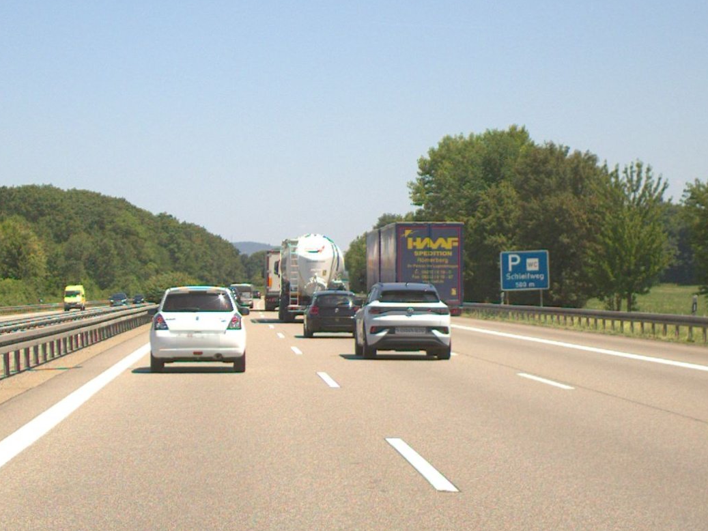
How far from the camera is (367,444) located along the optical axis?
22.3 m

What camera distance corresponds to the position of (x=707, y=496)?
17.3 metres

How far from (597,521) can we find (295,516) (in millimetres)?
1978

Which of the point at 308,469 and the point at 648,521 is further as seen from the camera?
the point at 308,469

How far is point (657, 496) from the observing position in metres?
17.3

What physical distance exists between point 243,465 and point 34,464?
71.0 inches

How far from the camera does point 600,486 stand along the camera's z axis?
18.0 m

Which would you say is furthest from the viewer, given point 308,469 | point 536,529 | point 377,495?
point 308,469

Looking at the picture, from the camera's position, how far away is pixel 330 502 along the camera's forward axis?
16388 mm

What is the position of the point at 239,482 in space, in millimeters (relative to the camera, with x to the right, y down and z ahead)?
(-888, 1683, 18228)

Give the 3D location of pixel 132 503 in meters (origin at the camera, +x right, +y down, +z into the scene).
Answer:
(-1.54, 1.65, 16.27)

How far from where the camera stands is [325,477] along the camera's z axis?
18586 mm

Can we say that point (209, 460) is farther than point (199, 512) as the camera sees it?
Yes

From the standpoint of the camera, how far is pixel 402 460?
20309mm

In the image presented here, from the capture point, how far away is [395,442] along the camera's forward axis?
74.9 ft

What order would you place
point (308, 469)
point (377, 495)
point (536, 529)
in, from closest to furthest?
point (536, 529) → point (377, 495) → point (308, 469)

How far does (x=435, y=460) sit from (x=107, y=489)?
389 centimetres

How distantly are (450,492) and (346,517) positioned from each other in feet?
6.26

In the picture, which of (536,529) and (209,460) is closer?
(536,529)

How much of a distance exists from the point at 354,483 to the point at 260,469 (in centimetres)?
144

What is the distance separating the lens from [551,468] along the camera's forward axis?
1978 cm

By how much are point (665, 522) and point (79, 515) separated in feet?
12.6

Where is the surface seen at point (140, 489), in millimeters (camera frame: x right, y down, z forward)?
(-1595, 1665, 17397)
